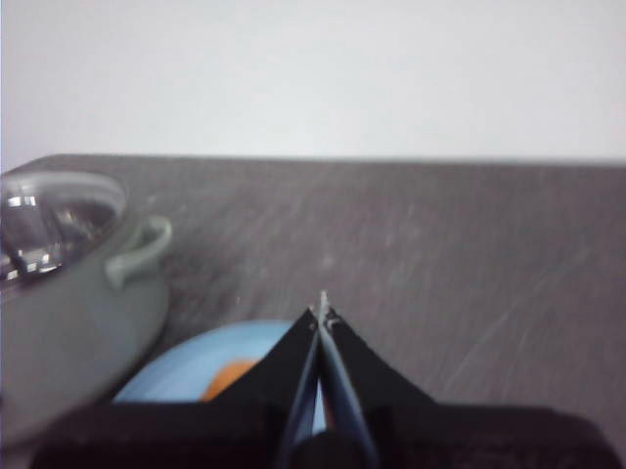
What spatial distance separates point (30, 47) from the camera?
0.866m

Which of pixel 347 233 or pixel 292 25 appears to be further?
pixel 292 25

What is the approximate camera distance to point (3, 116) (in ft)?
3.173

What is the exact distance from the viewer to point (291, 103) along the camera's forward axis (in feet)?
2.581

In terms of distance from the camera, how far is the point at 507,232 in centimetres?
52.9

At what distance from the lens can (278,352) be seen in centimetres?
9.8

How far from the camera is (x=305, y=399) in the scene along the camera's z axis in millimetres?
98

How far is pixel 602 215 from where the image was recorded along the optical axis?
54.0 cm

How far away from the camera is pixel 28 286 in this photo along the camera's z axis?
0.282 meters

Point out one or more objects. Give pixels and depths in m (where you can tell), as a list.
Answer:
- potato (234,376)
- dark grey tabletop (440,245): 0.519 m
- plate (195,366): 0.371 m

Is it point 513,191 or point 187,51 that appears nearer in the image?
point 513,191

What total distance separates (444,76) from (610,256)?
367mm

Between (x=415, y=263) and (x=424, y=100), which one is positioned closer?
(x=415, y=263)

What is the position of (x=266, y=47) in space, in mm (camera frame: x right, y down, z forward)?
(-92, -315, 750)

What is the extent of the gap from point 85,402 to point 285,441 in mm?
315

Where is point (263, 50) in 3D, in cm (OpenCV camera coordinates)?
(-9.8, -31.2, 75.3)

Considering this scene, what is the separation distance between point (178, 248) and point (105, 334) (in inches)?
10.12

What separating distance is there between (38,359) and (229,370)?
4.96 inches
